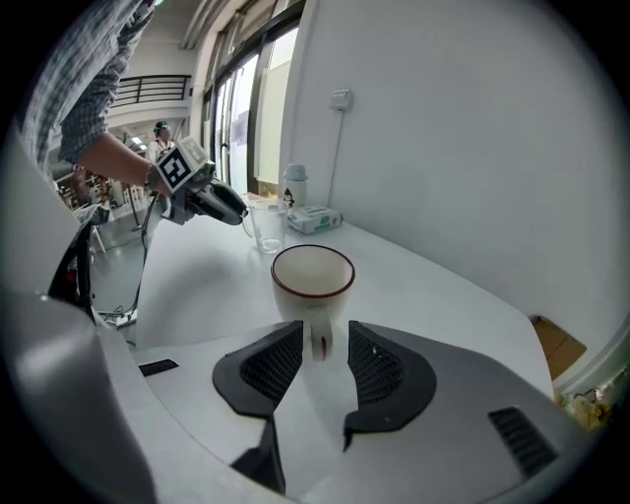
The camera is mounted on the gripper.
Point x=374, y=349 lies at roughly 7.3 cm from the camera.
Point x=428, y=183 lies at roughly 41.0 cm from the camera.
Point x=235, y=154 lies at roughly 165.1 cm from the camera.
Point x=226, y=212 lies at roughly 25.8 cm from the camera.
